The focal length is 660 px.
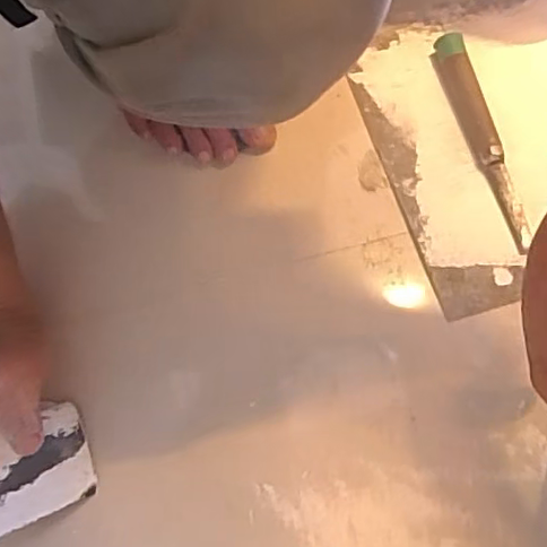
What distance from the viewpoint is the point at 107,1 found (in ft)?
0.764

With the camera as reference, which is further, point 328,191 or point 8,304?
point 328,191

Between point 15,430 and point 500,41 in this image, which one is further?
point 500,41

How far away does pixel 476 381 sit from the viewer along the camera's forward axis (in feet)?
1.649

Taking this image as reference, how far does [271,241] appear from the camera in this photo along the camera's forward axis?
0.544 metres

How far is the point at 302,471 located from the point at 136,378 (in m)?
0.140

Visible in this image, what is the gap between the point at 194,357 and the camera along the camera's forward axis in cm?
50.8

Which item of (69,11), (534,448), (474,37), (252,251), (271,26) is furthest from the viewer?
(474,37)

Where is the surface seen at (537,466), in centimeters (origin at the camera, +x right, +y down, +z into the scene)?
(18.9, 13.7, 48.1)

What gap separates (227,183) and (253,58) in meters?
0.338

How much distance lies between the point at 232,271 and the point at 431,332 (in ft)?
0.536

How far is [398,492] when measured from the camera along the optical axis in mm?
476

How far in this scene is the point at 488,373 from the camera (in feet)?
1.655

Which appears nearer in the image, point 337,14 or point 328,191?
point 337,14

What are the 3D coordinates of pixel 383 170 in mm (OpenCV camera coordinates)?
(94, -88, 558)

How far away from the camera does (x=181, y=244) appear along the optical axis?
0.535 metres

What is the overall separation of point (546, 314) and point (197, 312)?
0.267 metres

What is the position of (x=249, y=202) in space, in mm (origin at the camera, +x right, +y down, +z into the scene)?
(-21, -60, 557)

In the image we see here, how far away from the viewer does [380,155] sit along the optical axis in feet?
1.851

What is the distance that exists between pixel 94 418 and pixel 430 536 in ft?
0.823

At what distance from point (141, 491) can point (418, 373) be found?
0.223 metres

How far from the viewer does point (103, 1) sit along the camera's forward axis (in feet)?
0.769

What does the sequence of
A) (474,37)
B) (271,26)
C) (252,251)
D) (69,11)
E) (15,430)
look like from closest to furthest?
1. (271,26)
2. (69,11)
3. (15,430)
4. (252,251)
5. (474,37)
